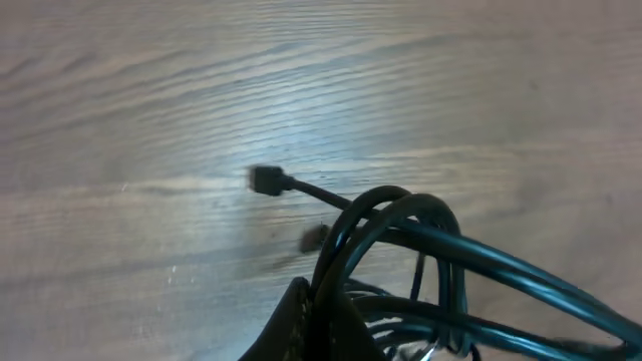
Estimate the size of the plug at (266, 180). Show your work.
Real size ≈ 4.0 cm
Edges: (250, 179), (292, 183)
Apparent size = √((292 − 250)² + (183 − 179)²) = 42 px
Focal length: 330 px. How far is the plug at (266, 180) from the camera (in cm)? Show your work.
Depth = focal length × real size ÷ apparent size = 330 × 4.0 ÷ 42 = 31.4 cm
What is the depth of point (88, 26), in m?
0.296
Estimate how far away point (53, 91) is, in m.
0.290
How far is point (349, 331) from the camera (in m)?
0.064
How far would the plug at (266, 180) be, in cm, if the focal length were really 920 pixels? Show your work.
Depth = focal length × real size ÷ apparent size = 920 × 4.0 ÷ 42 = 87.6 cm
